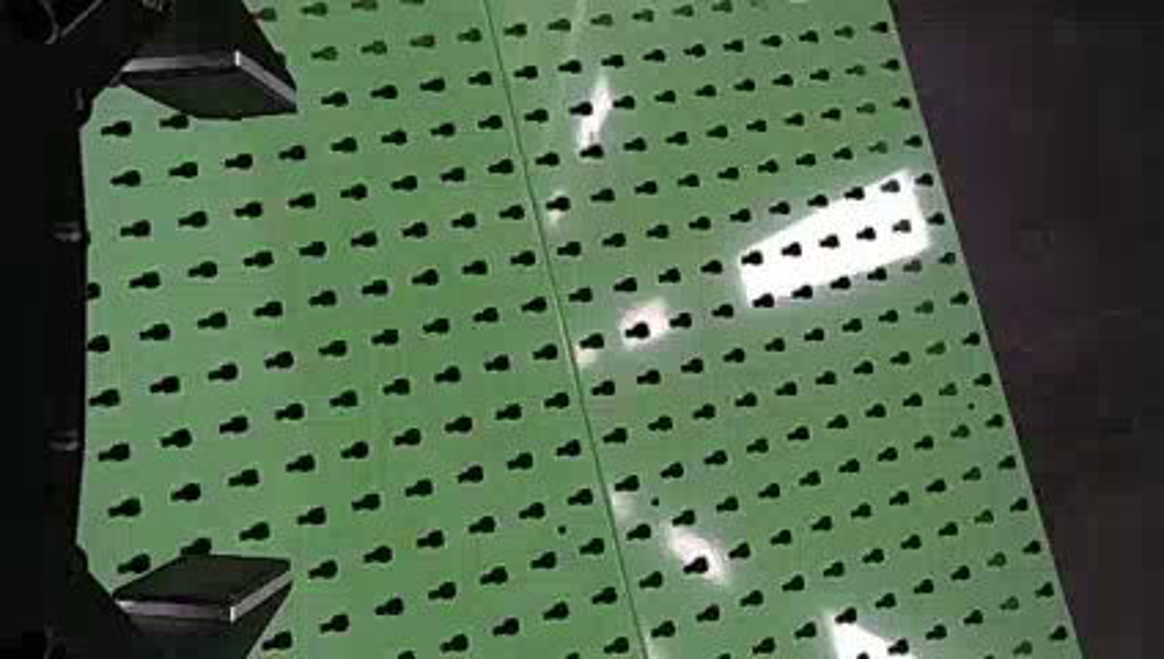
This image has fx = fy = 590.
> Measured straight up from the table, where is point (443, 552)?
0 millimetres.
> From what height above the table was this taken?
617 millimetres.
